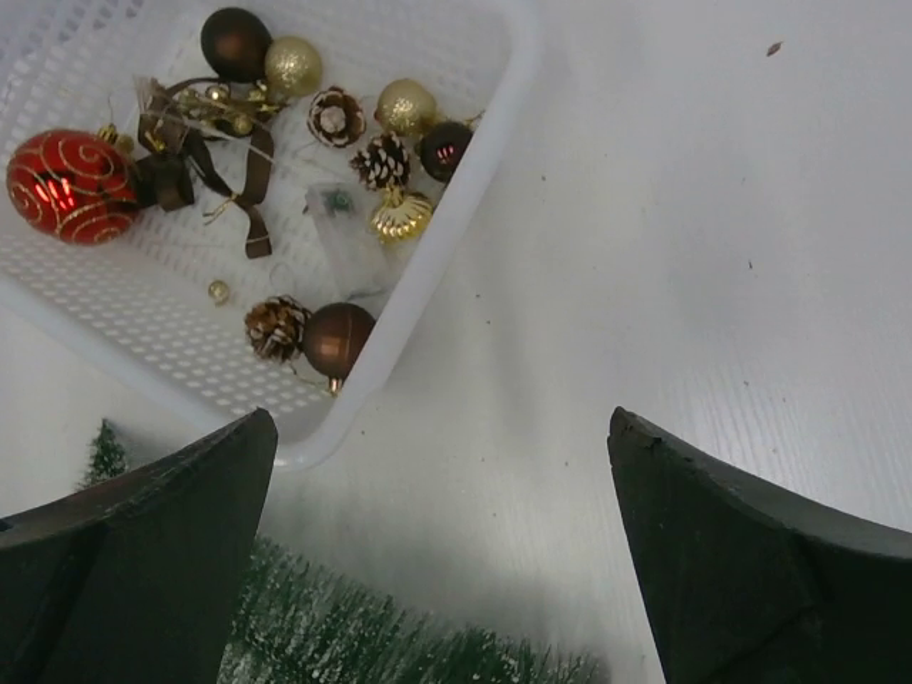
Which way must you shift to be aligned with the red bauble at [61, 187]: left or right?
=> Pretty sure it's left.
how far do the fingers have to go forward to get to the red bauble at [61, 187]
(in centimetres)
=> About 22.3 cm along the axis.
